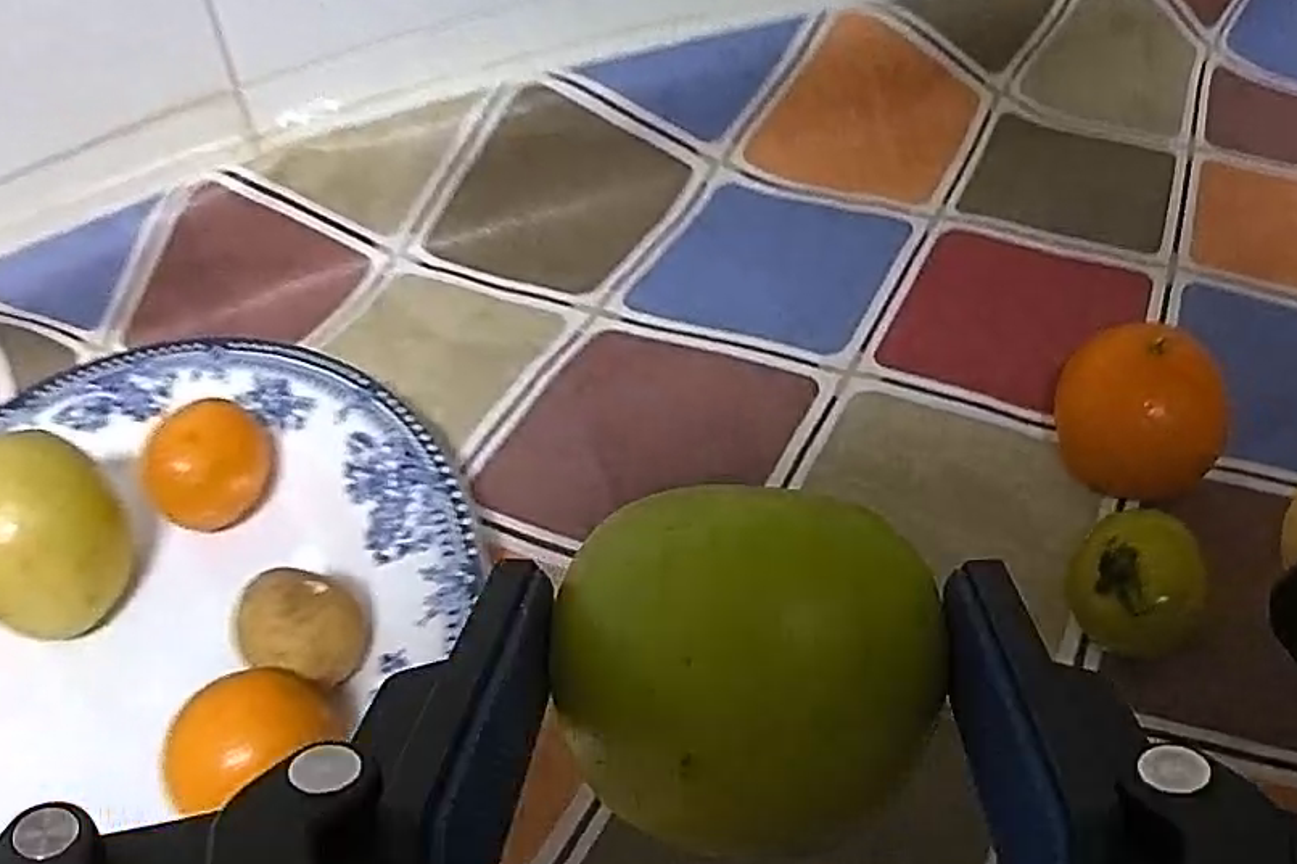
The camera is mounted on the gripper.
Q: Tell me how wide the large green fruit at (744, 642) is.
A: roughly 4.7 cm
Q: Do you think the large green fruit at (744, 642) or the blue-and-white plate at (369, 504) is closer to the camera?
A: The large green fruit is closer to the camera.
